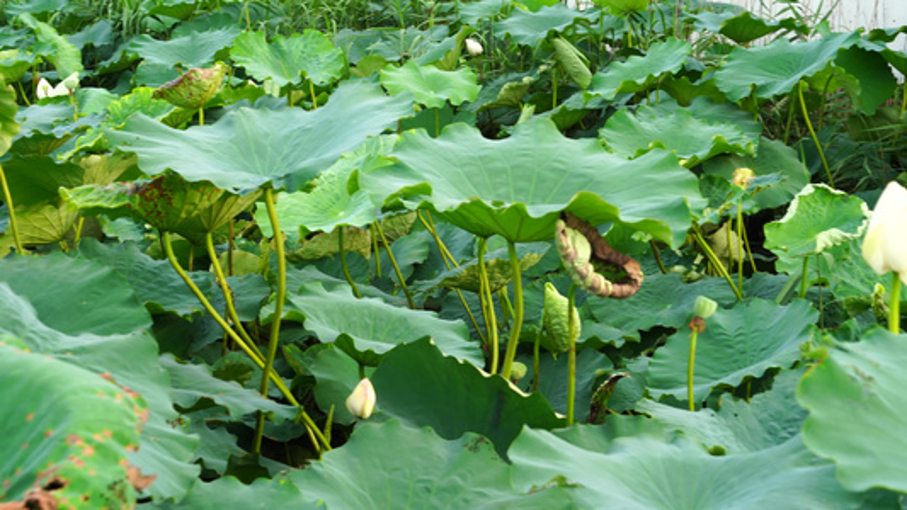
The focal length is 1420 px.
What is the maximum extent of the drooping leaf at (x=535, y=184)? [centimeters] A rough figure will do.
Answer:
53 cm
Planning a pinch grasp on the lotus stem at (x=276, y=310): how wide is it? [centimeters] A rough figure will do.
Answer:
1 cm
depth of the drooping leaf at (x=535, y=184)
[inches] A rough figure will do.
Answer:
89 in
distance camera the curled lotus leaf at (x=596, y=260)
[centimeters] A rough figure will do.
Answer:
202 cm
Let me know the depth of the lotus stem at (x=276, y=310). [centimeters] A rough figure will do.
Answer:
232 cm
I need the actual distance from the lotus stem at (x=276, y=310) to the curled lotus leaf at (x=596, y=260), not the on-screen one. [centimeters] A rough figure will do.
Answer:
58 cm
